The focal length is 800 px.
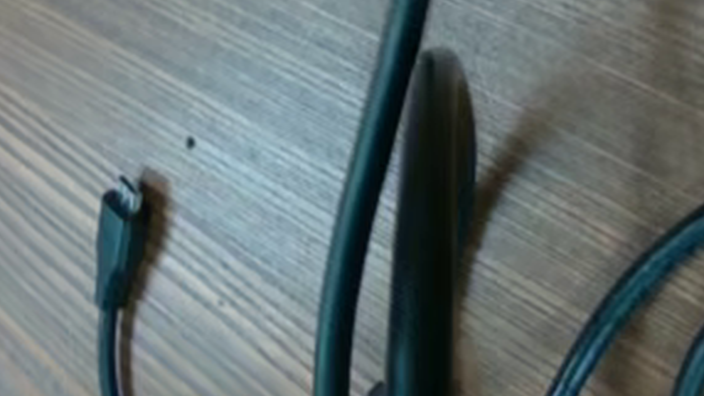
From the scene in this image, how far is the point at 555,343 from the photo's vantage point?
16.6 cm

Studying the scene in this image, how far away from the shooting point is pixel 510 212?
0.163m

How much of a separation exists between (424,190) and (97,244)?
0.609ft

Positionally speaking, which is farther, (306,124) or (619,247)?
(306,124)

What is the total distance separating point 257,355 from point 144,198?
5.5 cm

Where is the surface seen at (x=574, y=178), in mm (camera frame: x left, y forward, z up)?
(-43, 152, 4)

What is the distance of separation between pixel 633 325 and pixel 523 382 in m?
0.031

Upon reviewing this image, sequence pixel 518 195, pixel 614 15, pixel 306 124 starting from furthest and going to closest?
1. pixel 306 124
2. pixel 518 195
3. pixel 614 15

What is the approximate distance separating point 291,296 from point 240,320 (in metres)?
0.023

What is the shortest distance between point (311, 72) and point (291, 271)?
0.053m

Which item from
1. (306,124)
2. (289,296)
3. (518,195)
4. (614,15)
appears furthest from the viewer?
(289,296)

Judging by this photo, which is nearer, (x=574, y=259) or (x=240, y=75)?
(x=574, y=259)

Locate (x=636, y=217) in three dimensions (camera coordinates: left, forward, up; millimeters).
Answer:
(-54, 147, -4)

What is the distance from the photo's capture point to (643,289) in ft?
0.484

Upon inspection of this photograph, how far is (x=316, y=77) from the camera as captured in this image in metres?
0.182

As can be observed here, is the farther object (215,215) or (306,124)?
(215,215)

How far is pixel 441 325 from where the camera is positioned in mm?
73

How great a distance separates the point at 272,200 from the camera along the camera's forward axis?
0.203 metres

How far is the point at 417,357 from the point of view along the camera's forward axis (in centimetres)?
7.2

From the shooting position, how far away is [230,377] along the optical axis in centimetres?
23.5

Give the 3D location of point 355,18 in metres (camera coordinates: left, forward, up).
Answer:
(-0.001, 0.171, 0.039)

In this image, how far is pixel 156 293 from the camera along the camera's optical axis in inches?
9.59

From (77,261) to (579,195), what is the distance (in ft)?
0.566
